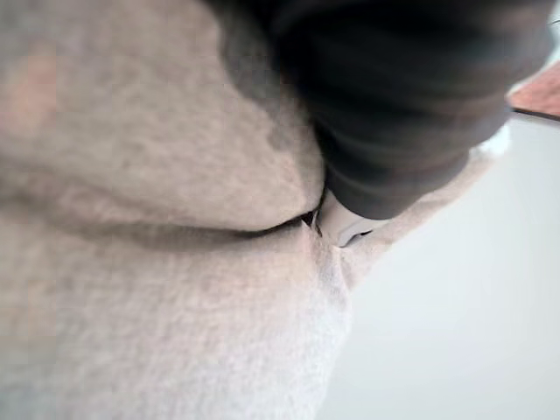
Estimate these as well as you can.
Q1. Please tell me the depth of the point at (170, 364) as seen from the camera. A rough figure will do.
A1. 7 cm

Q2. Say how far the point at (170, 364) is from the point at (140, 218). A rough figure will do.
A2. 4 cm

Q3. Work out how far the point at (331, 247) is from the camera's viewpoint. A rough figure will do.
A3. 10 cm

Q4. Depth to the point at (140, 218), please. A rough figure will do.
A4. 7 cm

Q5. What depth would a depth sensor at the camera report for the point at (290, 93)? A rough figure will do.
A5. 6 cm

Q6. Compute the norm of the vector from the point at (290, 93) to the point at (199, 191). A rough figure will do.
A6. 3 cm

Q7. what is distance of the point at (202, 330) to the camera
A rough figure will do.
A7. 7 cm

